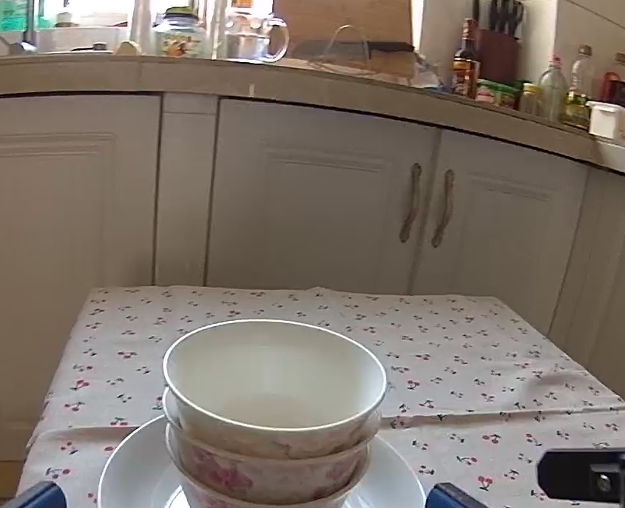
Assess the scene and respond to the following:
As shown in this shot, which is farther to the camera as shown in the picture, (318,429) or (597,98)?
(597,98)

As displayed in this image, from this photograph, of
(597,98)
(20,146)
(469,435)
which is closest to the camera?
(469,435)

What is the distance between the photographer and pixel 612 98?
122.3 cm

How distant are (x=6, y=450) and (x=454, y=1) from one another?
1535 millimetres

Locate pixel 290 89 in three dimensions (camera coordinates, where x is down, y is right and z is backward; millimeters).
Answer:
(-250, -29, -812)

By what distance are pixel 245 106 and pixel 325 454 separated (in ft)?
2.309

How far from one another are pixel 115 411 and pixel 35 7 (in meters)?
1.013

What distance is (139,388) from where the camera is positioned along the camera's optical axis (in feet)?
1.424

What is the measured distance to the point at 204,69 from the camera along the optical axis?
2.512 ft

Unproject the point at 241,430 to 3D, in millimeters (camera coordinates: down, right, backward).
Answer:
(71, -28, -214)

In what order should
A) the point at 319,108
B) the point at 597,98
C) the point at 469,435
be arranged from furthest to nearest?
the point at 597,98, the point at 319,108, the point at 469,435

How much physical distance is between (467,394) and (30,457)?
0.387m

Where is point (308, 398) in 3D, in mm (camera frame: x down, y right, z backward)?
(79, -2, -299)

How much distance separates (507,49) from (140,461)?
1.399 m

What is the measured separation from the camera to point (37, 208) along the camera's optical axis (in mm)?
798

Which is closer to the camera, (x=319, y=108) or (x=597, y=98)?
(x=319, y=108)

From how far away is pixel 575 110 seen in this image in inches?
48.14

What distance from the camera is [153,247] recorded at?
871 millimetres

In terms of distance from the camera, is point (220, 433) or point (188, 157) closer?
point (220, 433)

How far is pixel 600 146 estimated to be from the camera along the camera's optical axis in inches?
37.93

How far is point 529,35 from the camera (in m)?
1.315

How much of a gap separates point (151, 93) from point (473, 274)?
2.206 ft

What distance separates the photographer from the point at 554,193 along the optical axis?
1.048 metres
